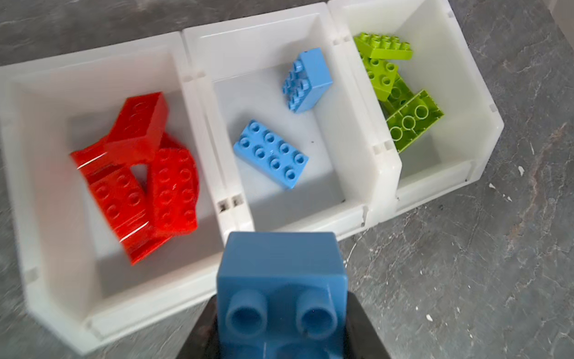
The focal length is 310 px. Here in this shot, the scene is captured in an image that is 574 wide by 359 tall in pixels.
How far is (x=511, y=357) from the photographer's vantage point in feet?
1.076

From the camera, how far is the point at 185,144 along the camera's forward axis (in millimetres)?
279

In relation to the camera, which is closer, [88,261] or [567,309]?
[88,261]

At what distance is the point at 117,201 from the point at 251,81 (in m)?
0.156

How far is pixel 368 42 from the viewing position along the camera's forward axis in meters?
0.296

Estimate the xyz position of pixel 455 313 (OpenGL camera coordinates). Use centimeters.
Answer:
(16.6, -12.0, -32.1)

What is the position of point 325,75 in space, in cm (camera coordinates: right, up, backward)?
(3.2, 8.2, -24.8)

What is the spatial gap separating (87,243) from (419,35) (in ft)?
1.149

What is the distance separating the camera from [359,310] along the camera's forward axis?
0.270 feet

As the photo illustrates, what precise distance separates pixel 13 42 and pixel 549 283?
1.893 feet

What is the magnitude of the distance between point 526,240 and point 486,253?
0.181 feet

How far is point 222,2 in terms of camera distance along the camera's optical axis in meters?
0.308

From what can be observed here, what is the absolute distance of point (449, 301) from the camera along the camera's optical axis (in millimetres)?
322

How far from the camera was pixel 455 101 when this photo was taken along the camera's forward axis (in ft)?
0.960

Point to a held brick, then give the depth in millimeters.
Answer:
(283,353), 79 millimeters

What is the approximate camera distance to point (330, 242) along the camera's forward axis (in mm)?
88

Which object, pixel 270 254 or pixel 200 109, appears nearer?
pixel 270 254

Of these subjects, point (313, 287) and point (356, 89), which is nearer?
point (313, 287)
